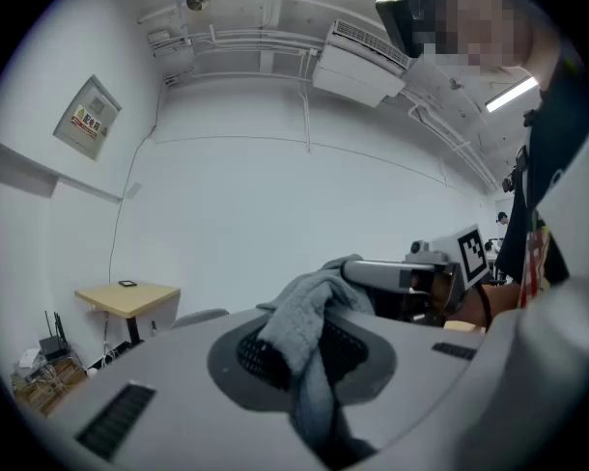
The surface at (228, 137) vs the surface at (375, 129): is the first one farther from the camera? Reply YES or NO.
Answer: NO.
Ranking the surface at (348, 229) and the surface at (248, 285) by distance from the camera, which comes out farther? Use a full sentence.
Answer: Between the surface at (348, 229) and the surface at (248, 285), the greater distance from the camera belongs to the surface at (348, 229).
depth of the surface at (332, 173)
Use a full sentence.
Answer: Relative to the camera, the surface at (332, 173) sits at a depth of 135 cm.
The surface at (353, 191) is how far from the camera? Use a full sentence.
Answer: The distance between the lens and the surface at (353, 191) is 138 cm.
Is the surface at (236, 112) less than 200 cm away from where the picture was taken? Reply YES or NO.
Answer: YES.
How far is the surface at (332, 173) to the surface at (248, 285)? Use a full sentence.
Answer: Between the surface at (332, 173) and the surface at (248, 285), the distance is 129 cm.
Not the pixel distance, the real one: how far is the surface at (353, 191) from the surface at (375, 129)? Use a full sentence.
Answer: Taking depth into account, the surface at (353, 191) and the surface at (375, 129) are 108 cm apart.
